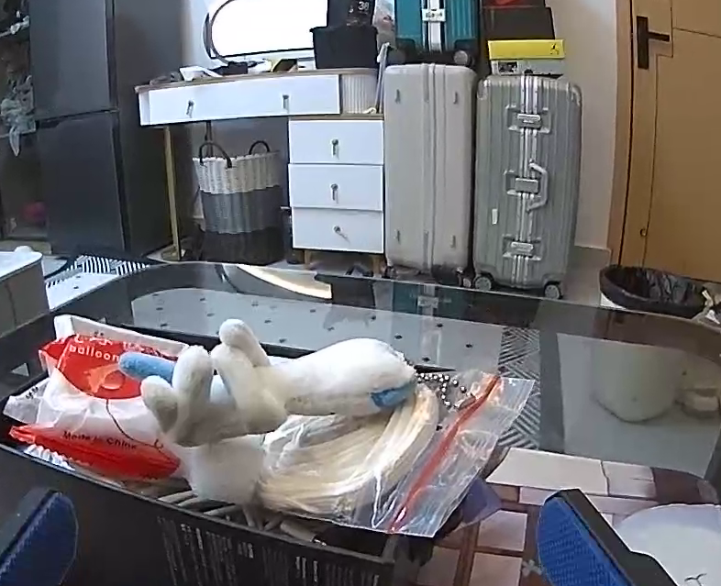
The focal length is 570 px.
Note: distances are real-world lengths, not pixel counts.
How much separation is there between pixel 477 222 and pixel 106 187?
1492 mm

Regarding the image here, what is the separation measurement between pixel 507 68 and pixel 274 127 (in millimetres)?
1061

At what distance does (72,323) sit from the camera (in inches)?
9.76

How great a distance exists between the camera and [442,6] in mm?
1681

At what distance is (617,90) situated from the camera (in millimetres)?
1968

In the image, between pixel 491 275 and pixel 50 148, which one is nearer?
pixel 491 275

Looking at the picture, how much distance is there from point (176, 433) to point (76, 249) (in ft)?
8.200

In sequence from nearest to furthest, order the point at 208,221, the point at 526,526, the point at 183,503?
the point at 183,503
the point at 526,526
the point at 208,221

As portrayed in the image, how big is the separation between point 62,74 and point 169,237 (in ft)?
2.933

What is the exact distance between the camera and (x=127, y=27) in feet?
6.635

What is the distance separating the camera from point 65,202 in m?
2.268

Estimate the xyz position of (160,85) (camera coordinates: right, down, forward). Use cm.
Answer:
(-75.7, -82.3, 200.2)

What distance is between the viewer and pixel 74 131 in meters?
2.133

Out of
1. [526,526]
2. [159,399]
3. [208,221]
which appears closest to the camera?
[159,399]

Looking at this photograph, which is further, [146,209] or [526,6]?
[146,209]

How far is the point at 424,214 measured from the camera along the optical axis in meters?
1.890

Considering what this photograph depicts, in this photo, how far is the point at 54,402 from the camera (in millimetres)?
183

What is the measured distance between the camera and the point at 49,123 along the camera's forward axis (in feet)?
7.113

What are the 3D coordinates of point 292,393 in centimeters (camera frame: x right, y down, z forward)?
(-2.2, 3.3, 18.4)

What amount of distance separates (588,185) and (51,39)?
7.699 feet

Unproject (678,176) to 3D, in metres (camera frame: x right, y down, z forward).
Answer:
(1.293, -0.490, 2.000)

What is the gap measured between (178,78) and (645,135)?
1860 millimetres

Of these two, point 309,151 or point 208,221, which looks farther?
point 208,221
